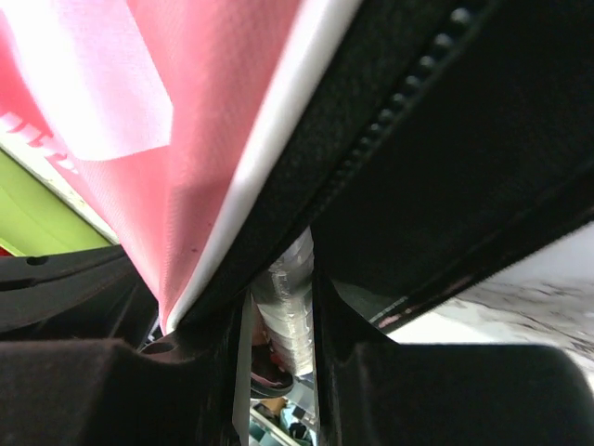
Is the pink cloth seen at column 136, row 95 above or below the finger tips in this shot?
Above

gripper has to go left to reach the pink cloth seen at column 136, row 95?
Yes

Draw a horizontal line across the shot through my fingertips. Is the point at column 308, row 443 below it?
Yes

